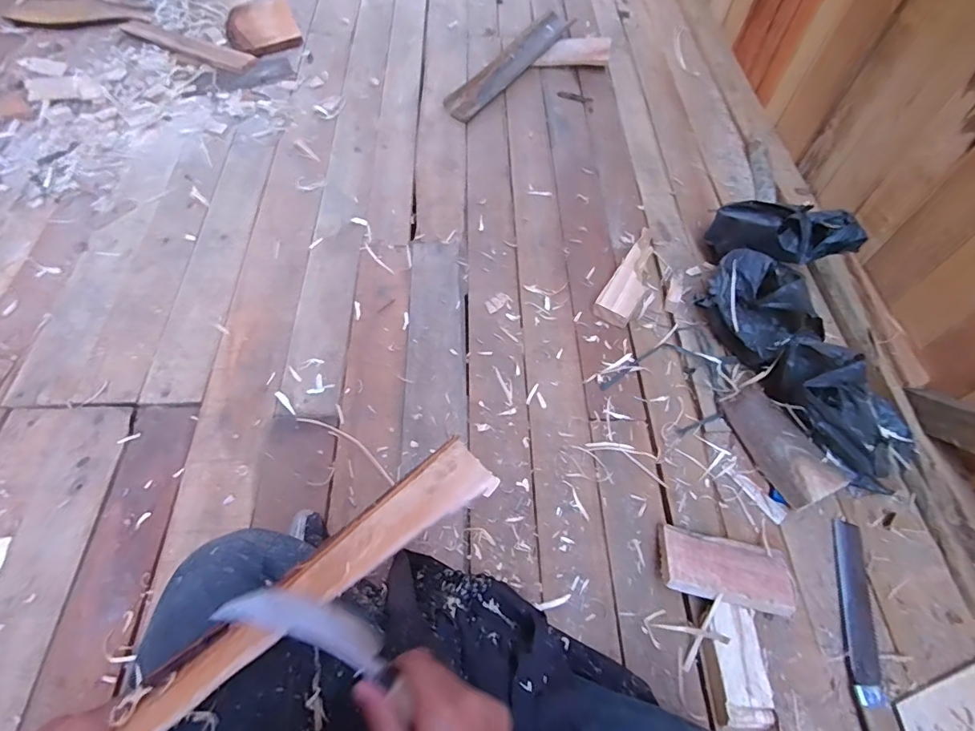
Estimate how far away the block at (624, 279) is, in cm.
84.1
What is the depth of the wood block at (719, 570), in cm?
58.4
